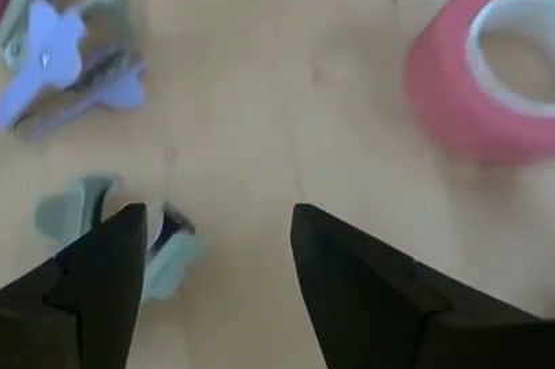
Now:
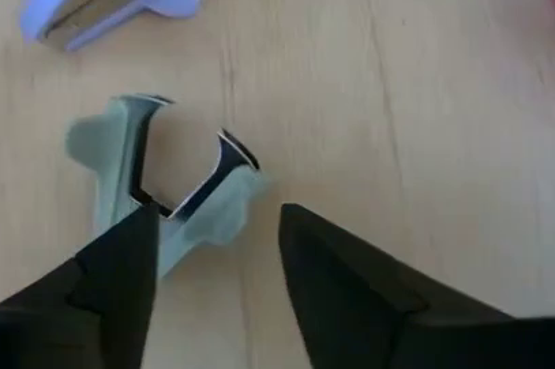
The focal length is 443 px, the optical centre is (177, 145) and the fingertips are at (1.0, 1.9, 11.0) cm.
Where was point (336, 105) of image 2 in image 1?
[257, 179]
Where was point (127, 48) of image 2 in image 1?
[83, 136]
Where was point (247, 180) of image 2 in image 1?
[185, 243]
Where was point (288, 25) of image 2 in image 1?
[216, 115]
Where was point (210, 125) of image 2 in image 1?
[155, 198]
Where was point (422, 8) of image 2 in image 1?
[316, 102]
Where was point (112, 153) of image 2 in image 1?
[72, 225]
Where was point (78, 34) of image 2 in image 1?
[41, 125]
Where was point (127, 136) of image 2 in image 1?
[85, 211]
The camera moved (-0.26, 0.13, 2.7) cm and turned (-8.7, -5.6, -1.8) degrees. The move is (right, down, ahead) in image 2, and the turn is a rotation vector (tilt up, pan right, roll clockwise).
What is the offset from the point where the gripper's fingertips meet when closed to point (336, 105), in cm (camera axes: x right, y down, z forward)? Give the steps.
In image 1: (257, 179)
Lens distortion: small
Without the rotation = (257, 179) rotated by (8.7, 5.6, 1.8) degrees = (303, 115)
Parallax in x = 303 - 336 = -33 px
Pixels from centre = 303 - 177 = 126 px
Depth = (focal length * move right - pixels from centre * move ahead) / parallax = (443 * (-0.26) - 126 * 2.7) / (-33) = (-115.18 - 340.2) / (-33) = -455.38 / (-33) = 13.8 cm
Right of the camera = (x - centre x) * depth / focal length = (336 - 177) * 13.8 / 443 = 5.0 cm
Down from the camera = (y - centre y) * depth / focal length = (105 - 145) * 13.8 / 443 = -1.2 cm
From the fingertips = (right, down, depth) - fingertips = (5.0, -1.2, 13.8) - (1.0, 1.9, 11.0) = (4.0, -3.1, 2.8) cm
Between the fingers? no
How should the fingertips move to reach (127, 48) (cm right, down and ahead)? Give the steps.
In image 1: (83, 136)
Lens distortion: small, but there's too little parallax to triangulate reliably
Depth by eye ≈ 14.8 cm
Right of the camera = (x - centre x) * depth / focal length = (127 - 177) * 14.8 / 443 = -1.7 cm
Down from the camera = (y - centre y) * depth / focal length = (48 - 145) * 14.8 / 443 = -3.2 cm
From the fingertips = (right, down, depth) - fingertips = (-1.7, -3.2, 14.8) - (1.0, 1.9, 11.0) = (-2.7, -5.1, 3.8) cm
Between the fingers? no
